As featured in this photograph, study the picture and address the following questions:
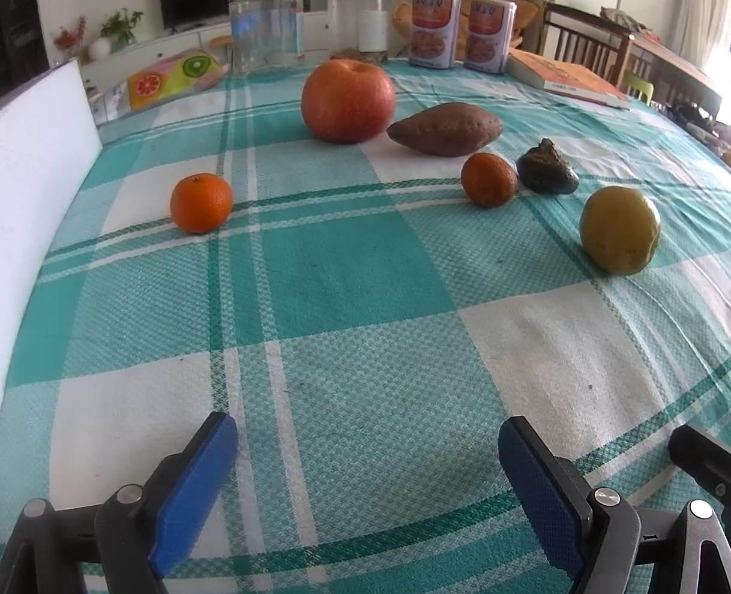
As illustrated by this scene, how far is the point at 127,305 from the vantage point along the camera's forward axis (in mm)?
148

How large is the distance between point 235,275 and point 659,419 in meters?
0.20

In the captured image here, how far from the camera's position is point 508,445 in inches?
3.89

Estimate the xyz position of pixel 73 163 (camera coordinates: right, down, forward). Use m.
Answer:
(-0.231, -0.111, 0.213)

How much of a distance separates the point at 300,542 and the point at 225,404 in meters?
0.06

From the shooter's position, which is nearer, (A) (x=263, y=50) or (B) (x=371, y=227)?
(B) (x=371, y=227)

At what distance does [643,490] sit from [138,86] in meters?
0.53

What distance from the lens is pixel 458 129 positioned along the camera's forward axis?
22.4 cm

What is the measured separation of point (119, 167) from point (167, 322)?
0.634ft

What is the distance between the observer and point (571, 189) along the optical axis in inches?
8.30

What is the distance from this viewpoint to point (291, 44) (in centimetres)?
37.0

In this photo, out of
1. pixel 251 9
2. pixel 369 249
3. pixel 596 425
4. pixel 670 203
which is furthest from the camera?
pixel 251 9

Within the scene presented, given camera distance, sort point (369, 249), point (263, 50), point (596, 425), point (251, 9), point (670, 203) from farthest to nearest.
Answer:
1. point (263, 50)
2. point (251, 9)
3. point (670, 203)
4. point (369, 249)
5. point (596, 425)

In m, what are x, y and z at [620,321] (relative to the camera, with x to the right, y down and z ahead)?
(0.125, 0.010, 0.150)

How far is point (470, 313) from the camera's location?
0.15 meters

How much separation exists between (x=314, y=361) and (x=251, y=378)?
0.02 m

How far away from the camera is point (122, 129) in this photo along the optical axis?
0.30 meters

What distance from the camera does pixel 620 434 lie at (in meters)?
0.11

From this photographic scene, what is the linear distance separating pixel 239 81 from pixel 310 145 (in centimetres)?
22.7

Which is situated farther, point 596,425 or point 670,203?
point 670,203

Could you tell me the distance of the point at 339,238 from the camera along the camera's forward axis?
0.590 feet

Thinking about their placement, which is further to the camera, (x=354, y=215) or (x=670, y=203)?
(x=670, y=203)

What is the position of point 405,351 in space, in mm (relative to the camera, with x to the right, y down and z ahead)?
(15, 20, 138)
